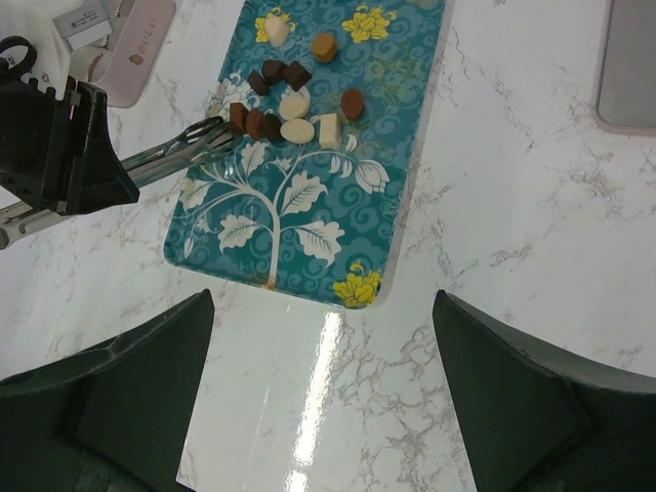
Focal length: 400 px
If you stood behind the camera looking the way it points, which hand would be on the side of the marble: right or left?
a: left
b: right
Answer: b
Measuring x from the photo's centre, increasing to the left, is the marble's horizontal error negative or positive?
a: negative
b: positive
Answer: a
